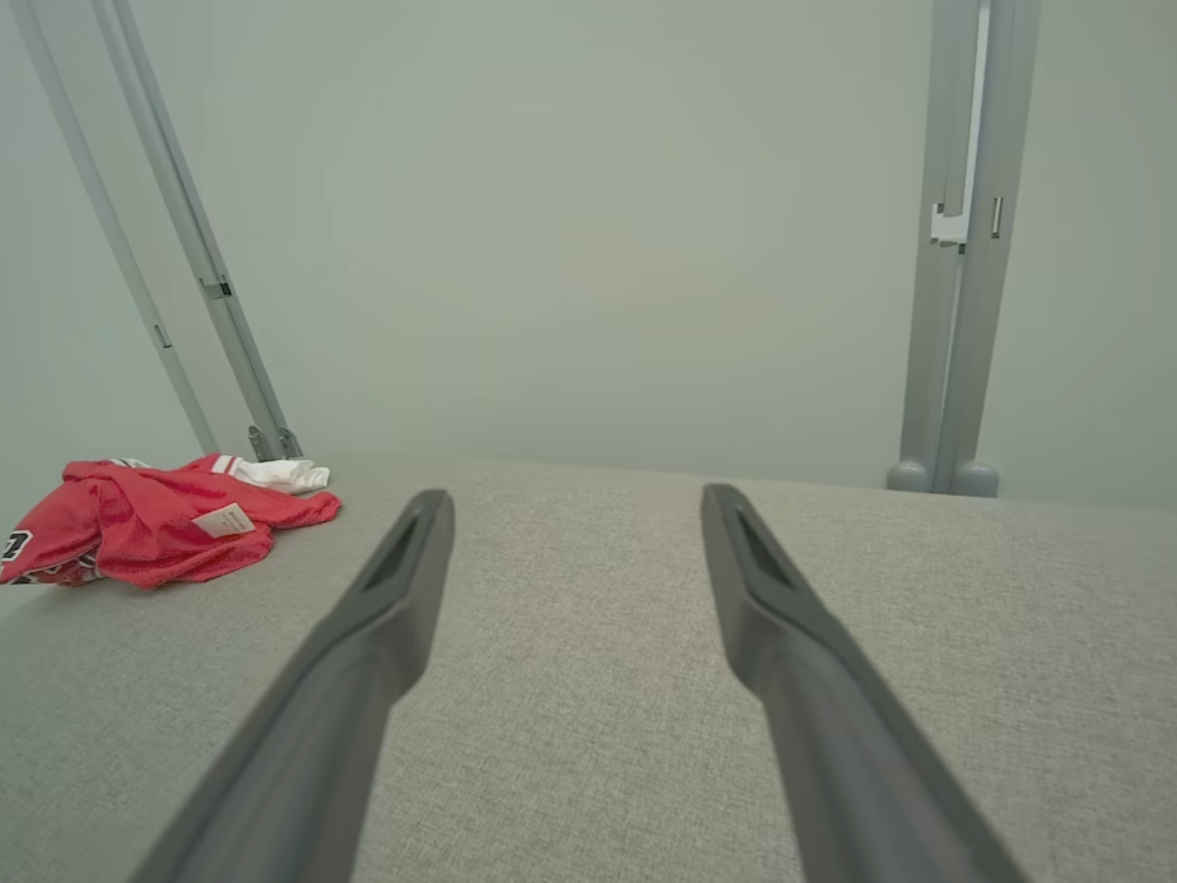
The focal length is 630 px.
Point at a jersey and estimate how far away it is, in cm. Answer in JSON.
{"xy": [138, 526], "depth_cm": 42.4}
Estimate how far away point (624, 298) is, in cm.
73.3
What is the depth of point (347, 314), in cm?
92.8
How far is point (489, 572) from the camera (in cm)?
38.0
